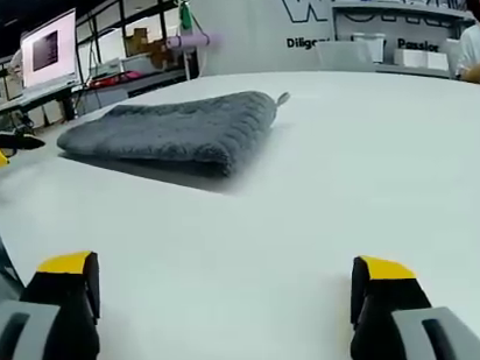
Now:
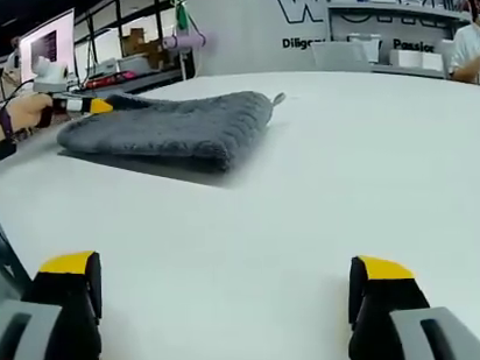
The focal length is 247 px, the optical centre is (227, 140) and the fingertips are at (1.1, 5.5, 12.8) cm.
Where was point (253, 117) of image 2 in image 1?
[256, 118]
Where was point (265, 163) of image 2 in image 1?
[268, 165]
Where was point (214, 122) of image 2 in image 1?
[216, 124]
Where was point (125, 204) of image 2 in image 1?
[122, 210]
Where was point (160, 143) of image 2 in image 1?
[159, 147]
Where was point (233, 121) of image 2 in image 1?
[235, 123]
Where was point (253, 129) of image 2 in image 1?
[256, 130]
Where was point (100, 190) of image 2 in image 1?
[98, 195]
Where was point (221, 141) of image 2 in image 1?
[222, 144]
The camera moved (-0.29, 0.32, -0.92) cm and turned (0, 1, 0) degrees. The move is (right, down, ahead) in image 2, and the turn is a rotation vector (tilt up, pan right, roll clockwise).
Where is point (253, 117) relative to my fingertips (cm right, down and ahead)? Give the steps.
In image 1: (256, 118)
Lens distortion: small
Corrected for the turn = (256, 118) rotated by (0, -1, 0) degrees = (252, 118)
Shift in x = 252 - 253 = -1 px, too small to triangulate
Depth ≈ 30.5 cm
Right of the camera ≈ 3.3 cm
Down from the camera ≈ -3.0 cm
From the fingertips = (right, down, depth) - fingertips = (3.3, -3.0, 30.5) - (1.1, 5.5, 12.8) = (2.2, -8.5, 17.7) cm
Between the fingers? no
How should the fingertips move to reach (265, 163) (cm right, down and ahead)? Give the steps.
In image 1: (268, 165)
Lens distortion: small
Corrected for the turn = (268, 165) rotated by (0, -1, 0) degrees = (264, 165)
Shift in y = 165 - 163 = 2 px, too small to triangulate
Depth ≈ 27.2 cm
Right of the camera = (x - centre x) * depth / focal length = (265 - 227) * 27.2 / 247 = 4.2 cm
Down from the camera = (y - centre y) * depth / focal length = (163 - 140) * 27.2 / 247 = 2.5 cm
From the fingertips = (right, down, depth) - fingertips = (4.2, 2.5, 27.2) - (1.1, 5.5, 12.8) = (3.1, -3.0, 14.4) cm
Between the fingers? no
